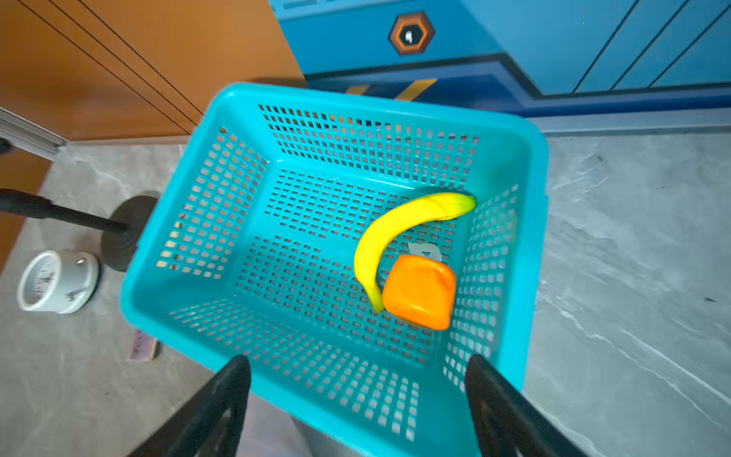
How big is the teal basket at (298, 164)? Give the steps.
Real size ≈ 35.9 cm
Edges: (139, 244), (534, 297)
Size in pixels = sqrt((534 - 139)^2 + (297 - 244)^2) = 399 px
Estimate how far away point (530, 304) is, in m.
0.176
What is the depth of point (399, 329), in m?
0.283
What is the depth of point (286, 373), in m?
0.213
